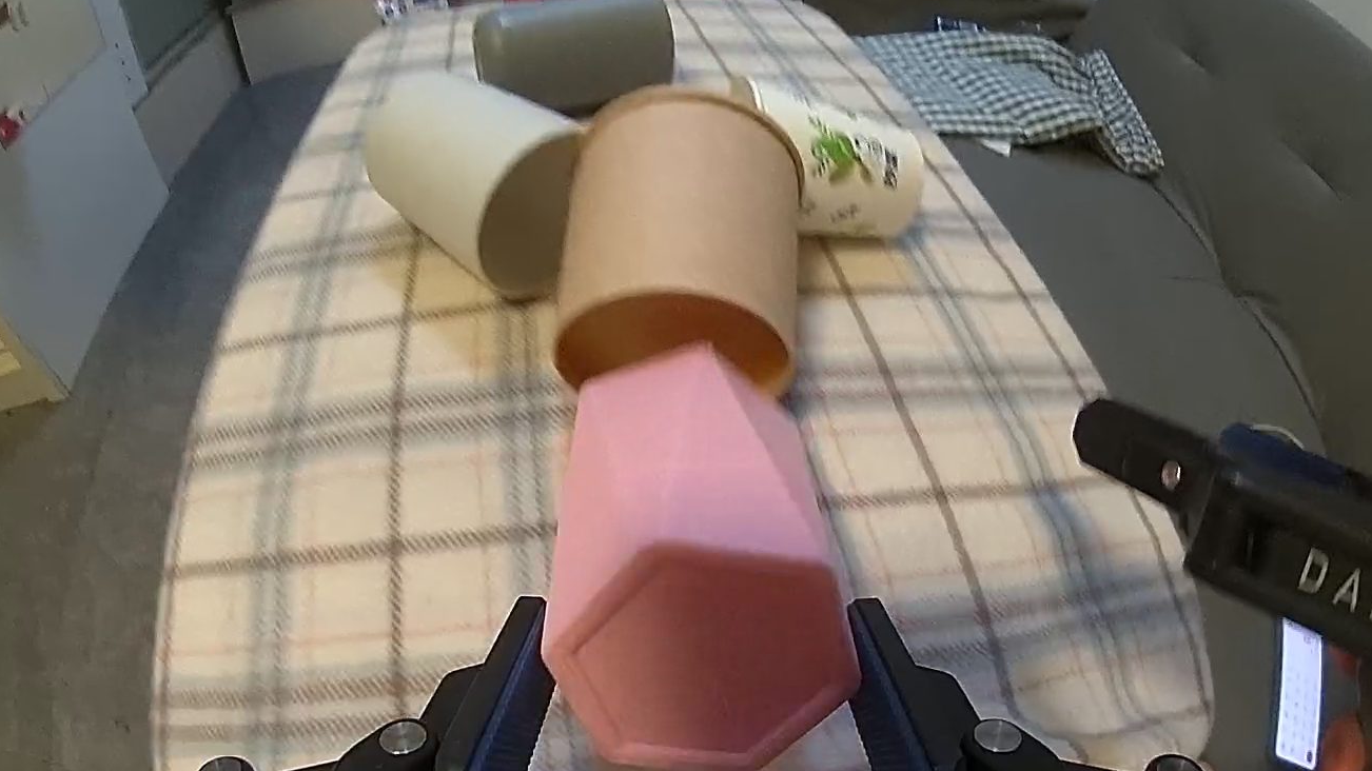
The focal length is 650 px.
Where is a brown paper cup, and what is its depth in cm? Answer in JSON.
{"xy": [682, 210], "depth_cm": 17.7}
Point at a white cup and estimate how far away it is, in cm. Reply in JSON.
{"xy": [477, 166], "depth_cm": 20.2}
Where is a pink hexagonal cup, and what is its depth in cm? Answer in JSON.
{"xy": [694, 618], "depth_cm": 9.2}
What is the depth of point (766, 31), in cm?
42.8
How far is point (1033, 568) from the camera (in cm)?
20.6
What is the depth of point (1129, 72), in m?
0.78
